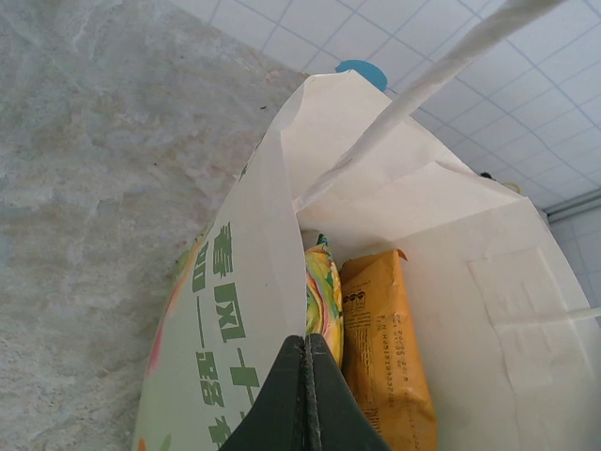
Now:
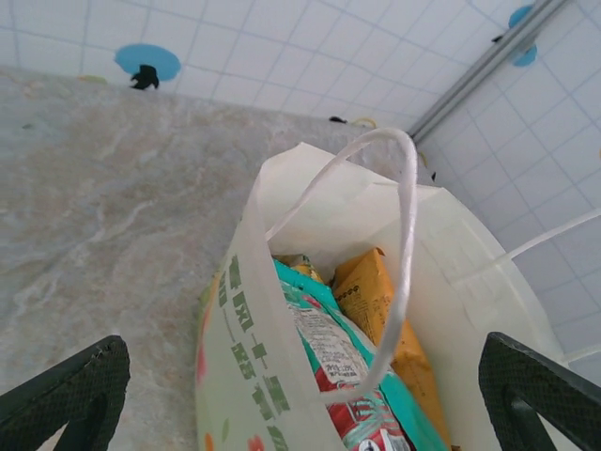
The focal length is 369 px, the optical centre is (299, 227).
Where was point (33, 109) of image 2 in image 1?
[269, 93]
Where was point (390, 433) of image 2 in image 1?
out of view
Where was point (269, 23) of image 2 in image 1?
[483, 77]
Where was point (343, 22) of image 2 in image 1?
[549, 95]
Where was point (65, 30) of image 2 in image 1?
[314, 34]
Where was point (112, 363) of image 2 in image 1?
on the gripper
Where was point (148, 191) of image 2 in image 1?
hidden
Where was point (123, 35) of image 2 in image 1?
[356, 50]
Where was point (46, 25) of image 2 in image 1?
[303, 27]
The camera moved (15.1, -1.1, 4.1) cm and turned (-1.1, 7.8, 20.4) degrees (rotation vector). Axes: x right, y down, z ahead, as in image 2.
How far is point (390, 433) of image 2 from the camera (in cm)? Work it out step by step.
Match in image 1: out of view, so can't triangulate
Estimated depth ~ 17.3 cm
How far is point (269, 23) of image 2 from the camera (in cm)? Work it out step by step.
Match in image 1: (483, 77)
Lens distortion: small
Corrected for the turn = (483, 77) rotated by (1.1, -7.8, -20.4) degrees = (365, 32)
Disparity in x = 365 - 269 = 96 px
Pixels from centre = 365 - 299 = 66 px
Depth = (focal length * move right - pixels from centre * move ahead) / disparity = (369 * 15.1 - 66 * 4.1) / 96 = (5571.9 - 270.6) / 96 = 5301.3 / 96 = 55.2 cm
